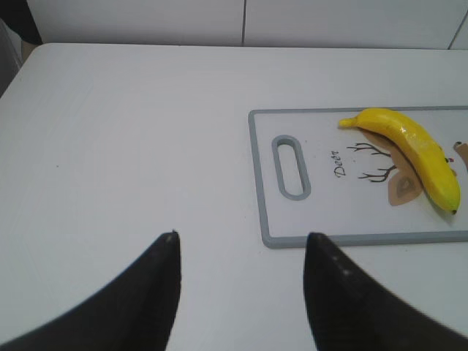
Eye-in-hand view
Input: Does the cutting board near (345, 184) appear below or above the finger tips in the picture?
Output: above
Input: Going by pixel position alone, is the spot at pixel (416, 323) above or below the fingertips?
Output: below
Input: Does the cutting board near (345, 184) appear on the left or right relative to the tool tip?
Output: right
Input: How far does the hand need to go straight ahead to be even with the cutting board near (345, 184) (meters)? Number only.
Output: 0.317
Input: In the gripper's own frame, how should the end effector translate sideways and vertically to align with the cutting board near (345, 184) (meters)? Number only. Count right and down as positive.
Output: [0.135, 0.110]
